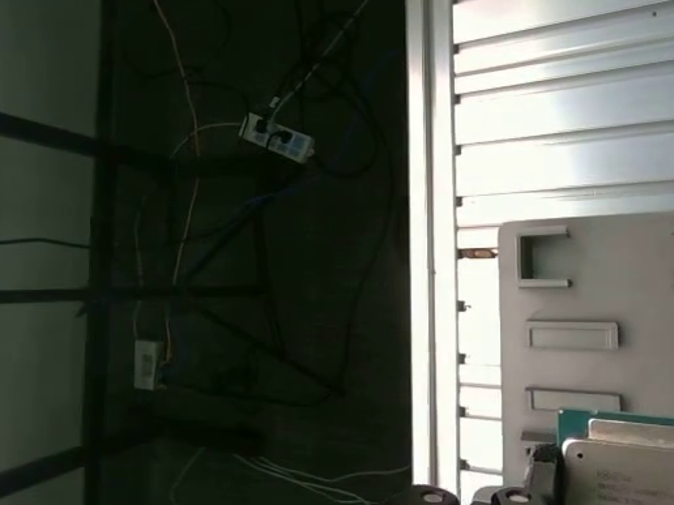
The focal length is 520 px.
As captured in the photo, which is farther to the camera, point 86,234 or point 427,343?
point 86,234

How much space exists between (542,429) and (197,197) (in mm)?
1219

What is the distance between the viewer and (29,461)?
4.572ft

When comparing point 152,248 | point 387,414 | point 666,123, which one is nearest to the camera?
point 666,123

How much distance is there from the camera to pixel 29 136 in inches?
54.22

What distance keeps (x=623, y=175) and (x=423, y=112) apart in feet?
0.461

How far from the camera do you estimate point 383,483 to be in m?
1.168

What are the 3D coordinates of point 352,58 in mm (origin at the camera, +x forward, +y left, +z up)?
(1276, -36, 474)

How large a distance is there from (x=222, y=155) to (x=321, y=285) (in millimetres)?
449

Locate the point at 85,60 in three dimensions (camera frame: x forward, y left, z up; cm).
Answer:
(157.4, 76.5, 58.4)

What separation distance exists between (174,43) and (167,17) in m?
0.085

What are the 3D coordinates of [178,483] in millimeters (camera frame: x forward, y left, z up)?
(1382, 433, -631)

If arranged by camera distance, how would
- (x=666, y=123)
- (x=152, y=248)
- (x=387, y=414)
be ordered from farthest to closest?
(x=152, y=248) > (x=387, y=414) > (x=666, y=123)

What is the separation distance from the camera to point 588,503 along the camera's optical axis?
12.1 centimetres

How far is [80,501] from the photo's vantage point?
1.538 meters

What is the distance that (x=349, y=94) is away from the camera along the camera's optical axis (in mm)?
1271

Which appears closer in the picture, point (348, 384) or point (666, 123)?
point (666, 123)

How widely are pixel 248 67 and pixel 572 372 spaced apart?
125.3cm

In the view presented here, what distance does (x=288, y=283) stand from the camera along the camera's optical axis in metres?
1.295

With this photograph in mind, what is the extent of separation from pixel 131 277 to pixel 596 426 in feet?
4.865

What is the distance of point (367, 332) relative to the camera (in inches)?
47.65

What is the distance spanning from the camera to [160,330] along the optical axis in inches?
55.92

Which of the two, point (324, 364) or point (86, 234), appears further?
point (86, 234)
